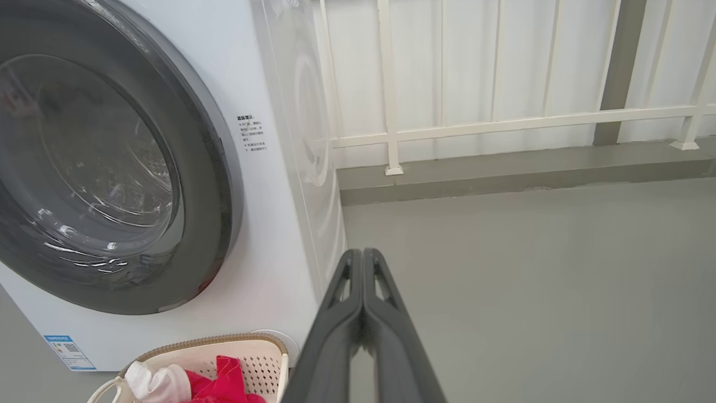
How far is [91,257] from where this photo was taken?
1.617 ft

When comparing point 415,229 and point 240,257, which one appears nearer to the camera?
point 240,257

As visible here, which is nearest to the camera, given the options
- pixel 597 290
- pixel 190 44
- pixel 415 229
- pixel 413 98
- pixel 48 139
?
pixel 190 44

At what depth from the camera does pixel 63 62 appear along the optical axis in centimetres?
39.7

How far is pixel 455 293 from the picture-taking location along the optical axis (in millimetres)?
747

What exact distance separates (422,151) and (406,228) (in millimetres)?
432

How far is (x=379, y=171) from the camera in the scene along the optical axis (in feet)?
4.180

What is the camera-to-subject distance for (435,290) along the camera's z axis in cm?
76.3

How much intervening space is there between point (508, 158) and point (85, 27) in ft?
4.169

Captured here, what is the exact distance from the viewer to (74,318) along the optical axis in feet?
1.866

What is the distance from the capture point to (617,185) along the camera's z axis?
1.088m

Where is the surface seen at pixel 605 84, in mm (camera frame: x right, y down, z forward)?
(876, -414, 1151)

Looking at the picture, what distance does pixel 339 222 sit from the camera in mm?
802

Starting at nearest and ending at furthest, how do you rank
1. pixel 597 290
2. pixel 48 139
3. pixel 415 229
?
pixel 48 139, pixel 597 290, pixel 415 229

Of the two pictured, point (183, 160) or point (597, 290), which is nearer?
point (183, 160)

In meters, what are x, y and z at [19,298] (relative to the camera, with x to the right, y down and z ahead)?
(-0.626, 0.180, 0.556)

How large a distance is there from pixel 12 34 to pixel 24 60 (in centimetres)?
6.0

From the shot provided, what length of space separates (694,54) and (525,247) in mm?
973

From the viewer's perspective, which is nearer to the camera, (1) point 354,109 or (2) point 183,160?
(2) point 183,160

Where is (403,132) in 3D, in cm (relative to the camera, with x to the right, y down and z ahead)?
(16.0, -24.6, 117.5)

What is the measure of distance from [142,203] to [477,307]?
673mm

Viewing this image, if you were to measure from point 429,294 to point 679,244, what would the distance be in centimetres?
65.0

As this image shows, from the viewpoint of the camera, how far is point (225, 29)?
13.92 inches
